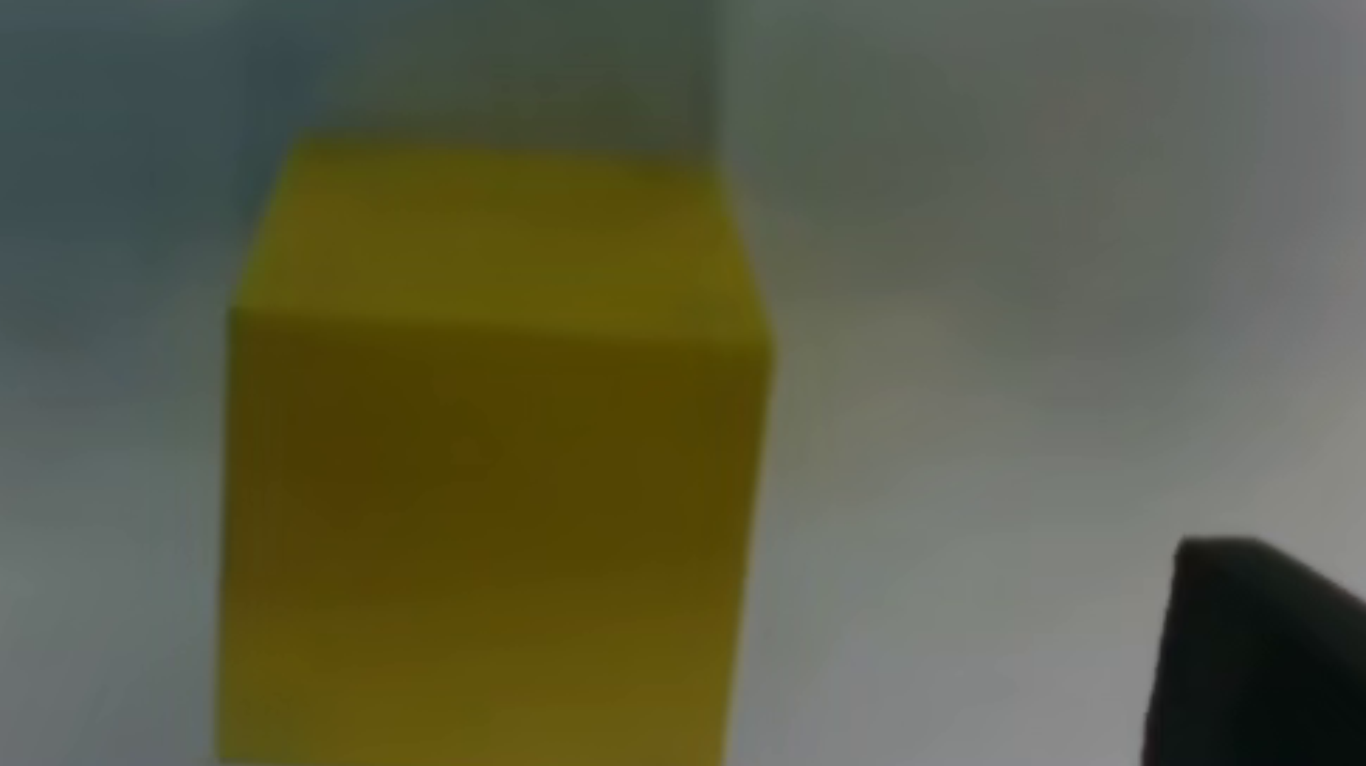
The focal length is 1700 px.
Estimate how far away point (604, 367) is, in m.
0.122
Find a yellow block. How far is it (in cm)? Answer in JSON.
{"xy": [499, 356], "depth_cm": 12.2}
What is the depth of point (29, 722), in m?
0.184
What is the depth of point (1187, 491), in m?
0.171
